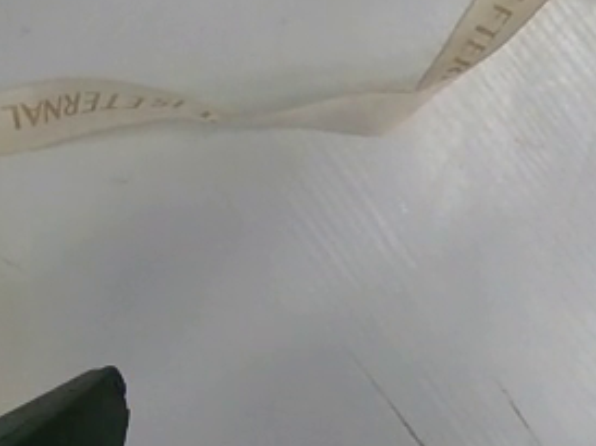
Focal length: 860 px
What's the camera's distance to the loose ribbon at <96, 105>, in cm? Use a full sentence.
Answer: In camera coordinates, the loose ribbon at <96, 105> has a depth of 34.8 cm.
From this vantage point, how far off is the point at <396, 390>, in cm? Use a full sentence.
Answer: In this image, the depth of the point at <396, 390> is roughly 34.5 cm.
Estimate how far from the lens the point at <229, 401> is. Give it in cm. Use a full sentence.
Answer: Relative to the camera, the point at <229, 401> sits at a depth of 35.3 cm.
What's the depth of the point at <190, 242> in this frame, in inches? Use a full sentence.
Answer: The distance from the camera to the point at <190, 242> is 13.7 in.
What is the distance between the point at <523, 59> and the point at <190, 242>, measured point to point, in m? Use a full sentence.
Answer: The actual distance between the point at <523, 59> and the point at <190, 242> is close to 0.149 m.
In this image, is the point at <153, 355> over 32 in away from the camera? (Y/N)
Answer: N
